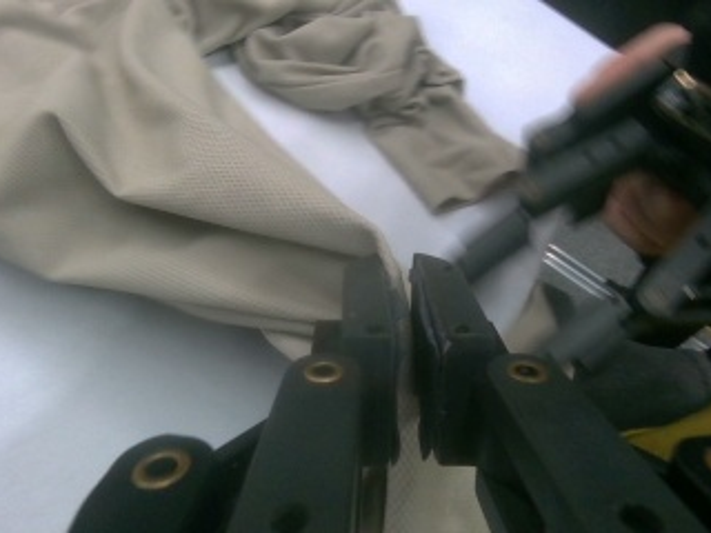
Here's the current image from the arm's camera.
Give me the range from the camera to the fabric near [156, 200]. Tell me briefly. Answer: It's 12.7 cm away.
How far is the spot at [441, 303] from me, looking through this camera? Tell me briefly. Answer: That's 8.6 cm.
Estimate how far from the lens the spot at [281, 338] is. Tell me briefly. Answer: Roughly 13.8 cm.
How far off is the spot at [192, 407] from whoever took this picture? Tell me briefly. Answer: About 14.8 cm from the camera.
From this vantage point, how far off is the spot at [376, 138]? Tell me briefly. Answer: The camera is 25.4 cm from the spot at [376, 138].
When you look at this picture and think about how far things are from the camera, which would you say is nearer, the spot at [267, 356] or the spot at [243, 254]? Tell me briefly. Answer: The spot at [243, 254].
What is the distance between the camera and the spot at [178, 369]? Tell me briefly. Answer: 15.3 cm.
